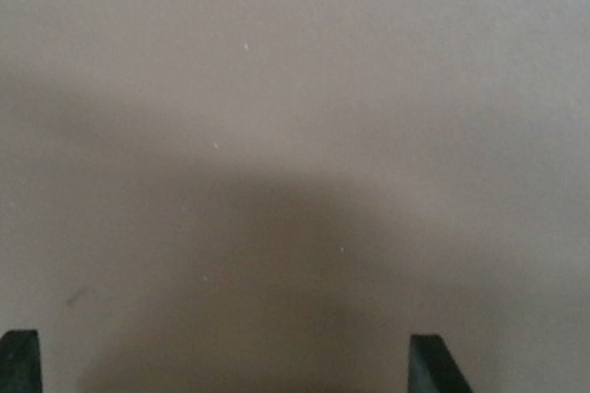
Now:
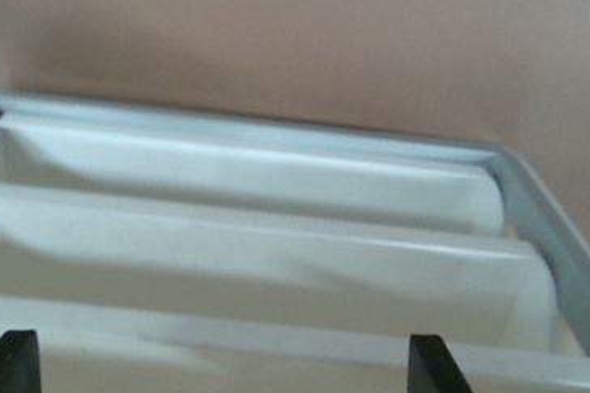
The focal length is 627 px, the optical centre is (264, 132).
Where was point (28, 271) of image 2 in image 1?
out of view
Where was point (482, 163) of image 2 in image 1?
out of view
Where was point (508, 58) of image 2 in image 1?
[484, 347]
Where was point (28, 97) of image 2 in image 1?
out of view
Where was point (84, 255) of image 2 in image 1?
out of view
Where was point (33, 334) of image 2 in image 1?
on the gripper
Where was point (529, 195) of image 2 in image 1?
out of view
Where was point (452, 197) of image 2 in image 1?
out of view
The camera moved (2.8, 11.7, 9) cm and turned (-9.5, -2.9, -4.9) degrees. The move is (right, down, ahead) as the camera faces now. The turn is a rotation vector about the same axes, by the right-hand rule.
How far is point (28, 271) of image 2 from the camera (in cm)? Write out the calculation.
In image 1: out of view, so can't triangulate
Depth ≈ 25.1 cm
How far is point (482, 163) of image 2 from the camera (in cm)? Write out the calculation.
In image 1: out of view, so can't triangulate
Depth ≈ 31.6 cm
